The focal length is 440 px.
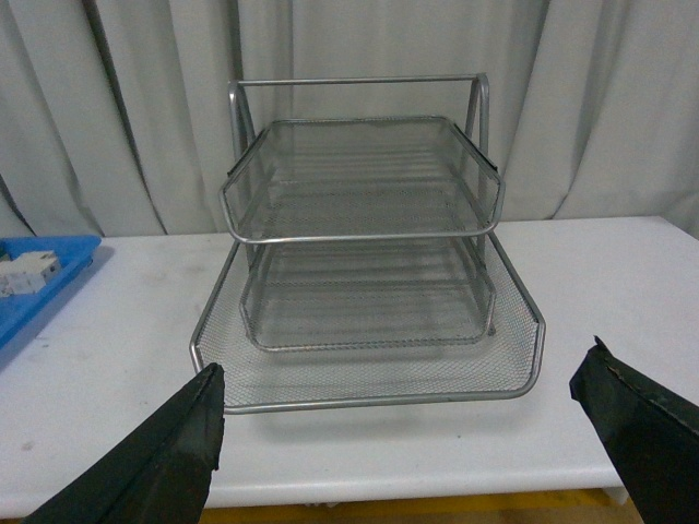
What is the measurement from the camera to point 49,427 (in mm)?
418

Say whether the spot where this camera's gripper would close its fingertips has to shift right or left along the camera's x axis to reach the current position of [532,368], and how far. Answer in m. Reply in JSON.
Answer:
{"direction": "right", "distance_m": 0.126}

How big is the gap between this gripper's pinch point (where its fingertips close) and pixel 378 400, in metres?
0.231

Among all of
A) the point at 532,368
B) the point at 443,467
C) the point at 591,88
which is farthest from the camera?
the point at 591,88

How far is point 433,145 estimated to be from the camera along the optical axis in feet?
2.211

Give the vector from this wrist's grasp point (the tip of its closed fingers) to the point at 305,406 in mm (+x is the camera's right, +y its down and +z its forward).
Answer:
(-40, 77, 211)

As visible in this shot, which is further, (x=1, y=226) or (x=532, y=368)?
(x=1, y=226)

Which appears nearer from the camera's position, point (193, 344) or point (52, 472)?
point (193, 344)

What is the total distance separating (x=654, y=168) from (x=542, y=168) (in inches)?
7.33

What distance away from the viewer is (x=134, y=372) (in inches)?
18.81

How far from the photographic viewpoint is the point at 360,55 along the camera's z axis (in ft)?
1.972

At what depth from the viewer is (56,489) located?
36.2cm

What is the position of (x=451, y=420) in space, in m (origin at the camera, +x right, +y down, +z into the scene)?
(0.096, 0.145, 0.409)

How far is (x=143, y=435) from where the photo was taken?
0.075 meters

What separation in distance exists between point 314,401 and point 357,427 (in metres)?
0.110

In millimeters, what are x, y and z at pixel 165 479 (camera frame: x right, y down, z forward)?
(-31, 36, 73)

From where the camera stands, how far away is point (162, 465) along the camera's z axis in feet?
0.235

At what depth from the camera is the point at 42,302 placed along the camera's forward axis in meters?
0.569

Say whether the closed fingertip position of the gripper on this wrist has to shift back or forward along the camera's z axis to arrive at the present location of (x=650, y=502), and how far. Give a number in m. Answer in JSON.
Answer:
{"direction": "back", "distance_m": 0.020}

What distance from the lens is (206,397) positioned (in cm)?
8.8

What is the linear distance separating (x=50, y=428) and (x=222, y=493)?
0.646 feet

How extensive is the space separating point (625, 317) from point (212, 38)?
635 mm

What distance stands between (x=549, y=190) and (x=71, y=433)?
0.734 m

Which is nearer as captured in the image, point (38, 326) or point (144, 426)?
point (144, 426)

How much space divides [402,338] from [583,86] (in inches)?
18.18

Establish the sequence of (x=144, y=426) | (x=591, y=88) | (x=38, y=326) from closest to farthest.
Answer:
1. (x=144, y=426)
2. (x=38, y=326)
3. (x=591, y=88)

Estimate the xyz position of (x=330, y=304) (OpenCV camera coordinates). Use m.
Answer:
(-0.025, 0.048, 0.564)
